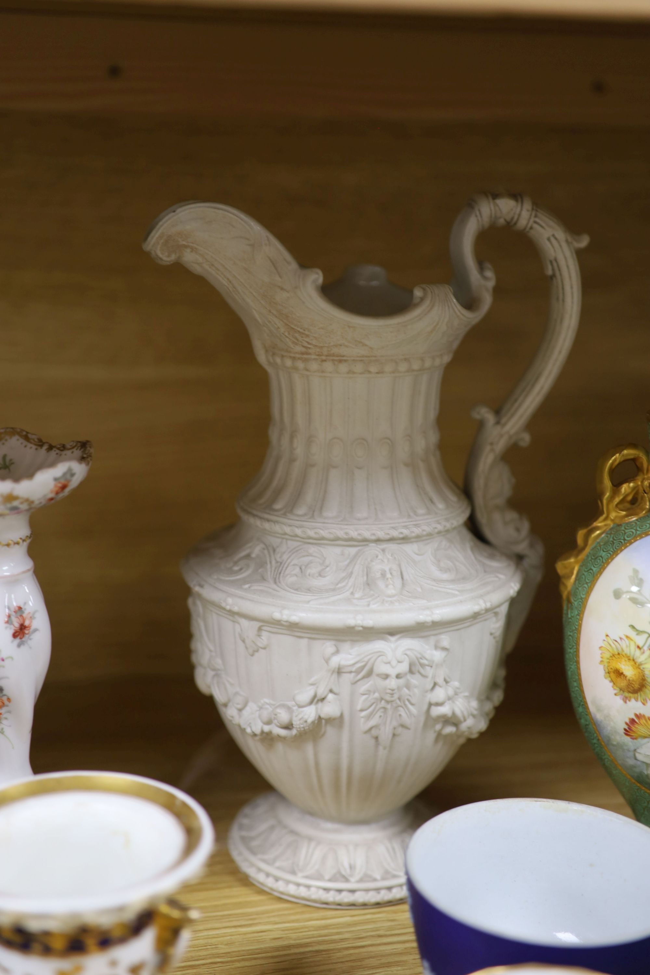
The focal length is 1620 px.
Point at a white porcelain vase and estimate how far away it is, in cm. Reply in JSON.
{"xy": [358, 545], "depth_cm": 63.3}
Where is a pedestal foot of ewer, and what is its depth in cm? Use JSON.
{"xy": [324, 853], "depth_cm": 66.5}
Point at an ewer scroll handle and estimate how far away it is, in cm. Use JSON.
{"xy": [528, 388], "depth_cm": 67.1}
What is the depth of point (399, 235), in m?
0.78
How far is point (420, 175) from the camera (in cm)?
77.4
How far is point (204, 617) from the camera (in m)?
0.65
